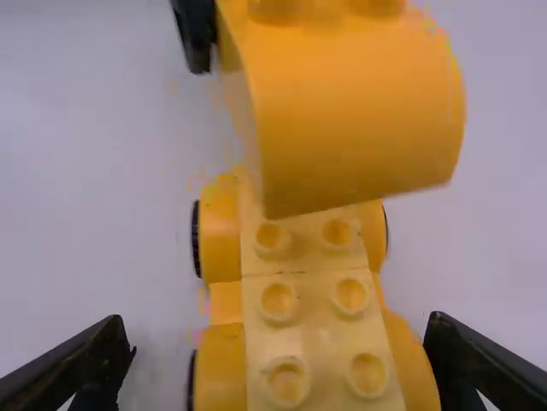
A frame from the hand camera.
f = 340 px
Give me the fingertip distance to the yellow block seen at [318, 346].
29 millimetres
